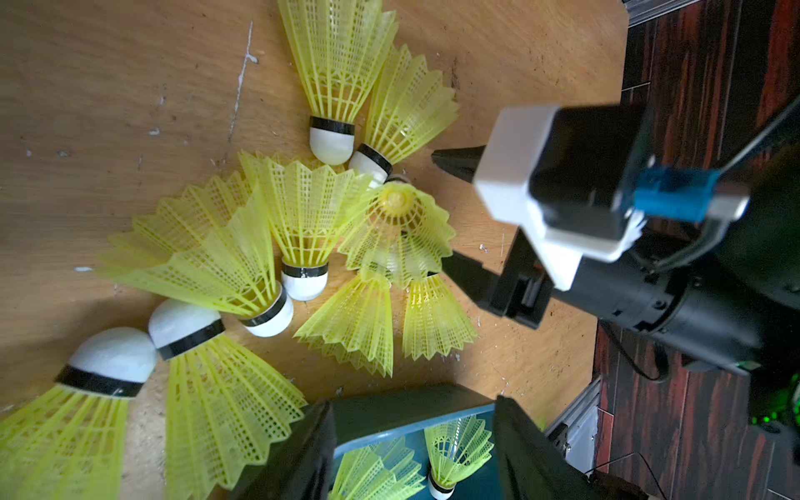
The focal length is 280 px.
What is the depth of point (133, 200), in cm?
13.1
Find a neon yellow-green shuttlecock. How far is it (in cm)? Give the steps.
Pixel: (437, 325)
Edges: (404, 324), (462, 309)
Size in pixels = sqrt((462 - 404)^2 + (324 - 309)^2) = 60 px
Real size ≈ 4.9 cm
Distance from the camera = focal length * real size / size in pixels = 280 * 4.9 / 60 = 22.9 cm
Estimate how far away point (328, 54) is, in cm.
15.7
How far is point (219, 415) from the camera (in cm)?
12.6
